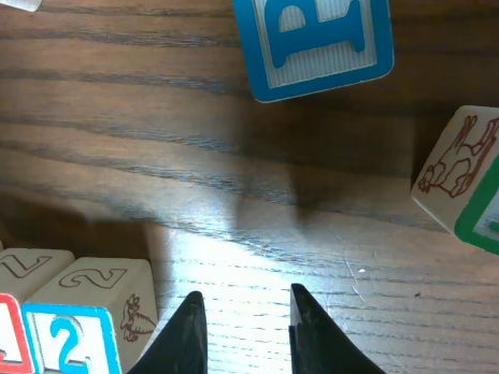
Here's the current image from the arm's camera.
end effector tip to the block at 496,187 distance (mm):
70
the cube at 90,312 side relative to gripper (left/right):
left
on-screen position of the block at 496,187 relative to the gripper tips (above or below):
above
